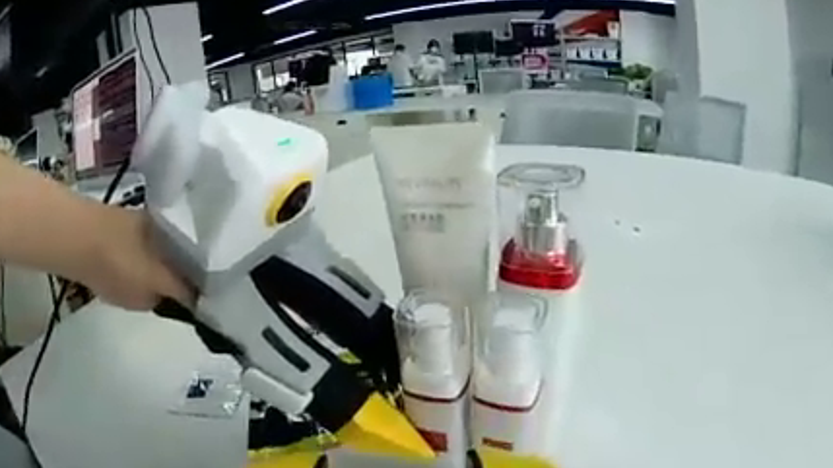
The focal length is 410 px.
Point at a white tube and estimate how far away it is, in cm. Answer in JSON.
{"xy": [437, 175], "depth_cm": 18.6}
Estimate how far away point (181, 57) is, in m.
3.749
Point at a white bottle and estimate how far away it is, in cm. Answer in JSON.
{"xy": [507, 375], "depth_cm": 15.5}
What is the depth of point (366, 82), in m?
2.779
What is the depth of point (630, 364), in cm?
27.6
